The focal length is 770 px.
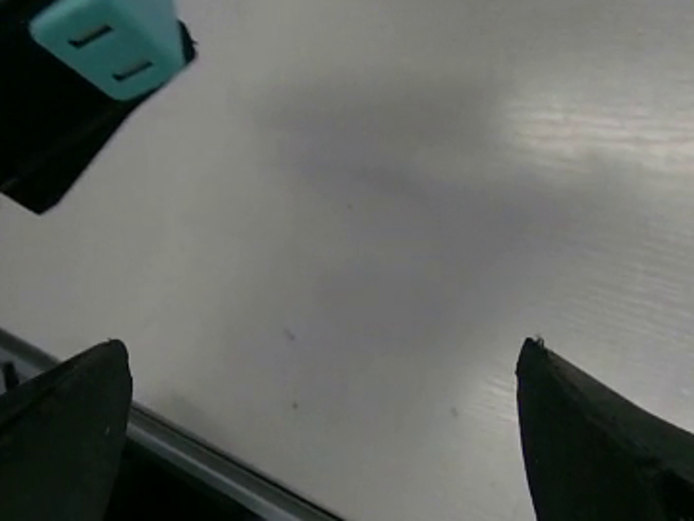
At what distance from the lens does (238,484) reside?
45.9cm

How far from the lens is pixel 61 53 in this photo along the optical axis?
205mm

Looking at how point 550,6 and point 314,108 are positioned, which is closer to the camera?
point 550,6

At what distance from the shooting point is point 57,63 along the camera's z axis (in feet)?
0.796

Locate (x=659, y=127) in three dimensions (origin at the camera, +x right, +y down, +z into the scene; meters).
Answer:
(0.132, -0.056, 0.322)

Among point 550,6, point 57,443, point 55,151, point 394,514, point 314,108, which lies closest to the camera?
point 57,443

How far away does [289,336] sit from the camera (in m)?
0.445

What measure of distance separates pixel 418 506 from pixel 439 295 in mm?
107

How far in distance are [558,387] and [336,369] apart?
1.005 feet

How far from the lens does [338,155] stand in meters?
0.430

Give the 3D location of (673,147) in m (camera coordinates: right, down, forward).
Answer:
(0.136, -0.047, 0.318)

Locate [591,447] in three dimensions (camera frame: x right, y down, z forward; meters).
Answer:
(0.033, 0.026, 0.104)

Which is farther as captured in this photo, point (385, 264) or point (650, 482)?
point (385, 264)

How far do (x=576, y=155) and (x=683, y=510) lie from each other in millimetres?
286

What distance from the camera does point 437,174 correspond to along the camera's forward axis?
0.389 meters

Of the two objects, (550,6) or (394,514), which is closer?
(550,6)

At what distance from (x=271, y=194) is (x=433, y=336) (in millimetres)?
140

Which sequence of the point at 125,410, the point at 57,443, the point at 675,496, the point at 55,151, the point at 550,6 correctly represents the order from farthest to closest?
the point at 550,6, the point at 55,151, the point at 125,410, the point at 57,443, the point at 675,496

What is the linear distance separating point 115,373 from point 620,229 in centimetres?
24.9

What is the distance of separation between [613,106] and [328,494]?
9.84 inches

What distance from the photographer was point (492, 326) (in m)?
0.365

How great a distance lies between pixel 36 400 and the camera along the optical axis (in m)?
0.111

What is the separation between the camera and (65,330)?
0.592 m
